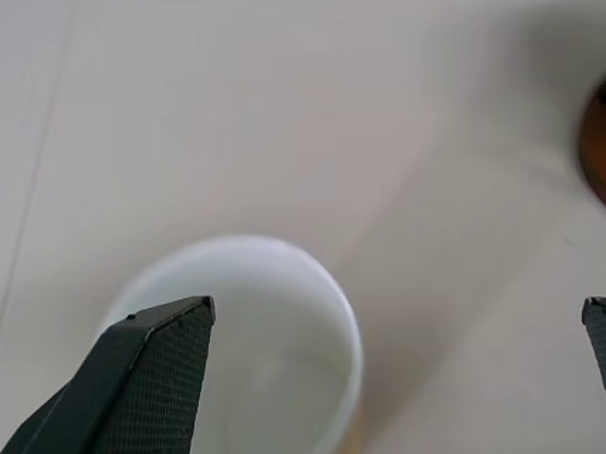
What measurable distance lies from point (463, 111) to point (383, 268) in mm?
93

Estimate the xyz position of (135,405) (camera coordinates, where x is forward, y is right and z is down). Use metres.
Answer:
(0.070, -0.021, 0.022)

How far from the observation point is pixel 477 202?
0.257 meters

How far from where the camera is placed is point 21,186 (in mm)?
321

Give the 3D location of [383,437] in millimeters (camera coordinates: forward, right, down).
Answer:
(214, 32, 84)

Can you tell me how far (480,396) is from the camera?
0.704 feet

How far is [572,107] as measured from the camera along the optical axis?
268 mm

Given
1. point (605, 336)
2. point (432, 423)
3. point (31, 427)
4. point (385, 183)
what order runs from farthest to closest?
1. point (385, 183)
2. point (432, 423)
3. point (605, 336)
4. point (31, 427)

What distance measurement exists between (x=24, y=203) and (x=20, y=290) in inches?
2.08

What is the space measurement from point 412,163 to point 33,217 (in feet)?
0.665

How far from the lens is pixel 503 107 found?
276 millimetres

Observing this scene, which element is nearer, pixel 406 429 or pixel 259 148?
pixel 406 429

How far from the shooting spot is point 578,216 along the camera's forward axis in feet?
0.801

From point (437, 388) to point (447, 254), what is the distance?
0.199 feet

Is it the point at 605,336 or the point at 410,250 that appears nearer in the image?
the point at 605,336

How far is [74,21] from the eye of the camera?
381 millimetres

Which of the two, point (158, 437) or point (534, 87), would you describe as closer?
point (158, 437)

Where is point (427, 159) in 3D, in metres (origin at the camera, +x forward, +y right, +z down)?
(0.272, 0.061, -0.033)

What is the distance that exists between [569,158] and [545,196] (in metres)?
0.024

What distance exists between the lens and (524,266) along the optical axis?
23.8 cm

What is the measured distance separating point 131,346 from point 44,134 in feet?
0.985

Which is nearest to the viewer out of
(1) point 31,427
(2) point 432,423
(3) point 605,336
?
(1) point 31,427

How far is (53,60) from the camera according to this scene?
0.367 metres
